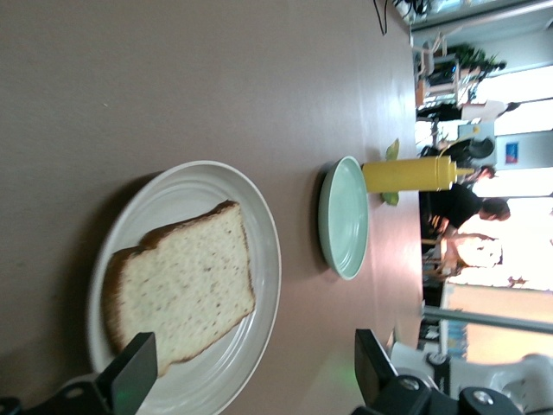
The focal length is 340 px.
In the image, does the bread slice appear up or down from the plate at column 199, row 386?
Up
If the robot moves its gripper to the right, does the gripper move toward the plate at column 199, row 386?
No
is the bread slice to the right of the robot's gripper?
No
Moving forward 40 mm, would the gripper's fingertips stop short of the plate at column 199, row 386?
Yes
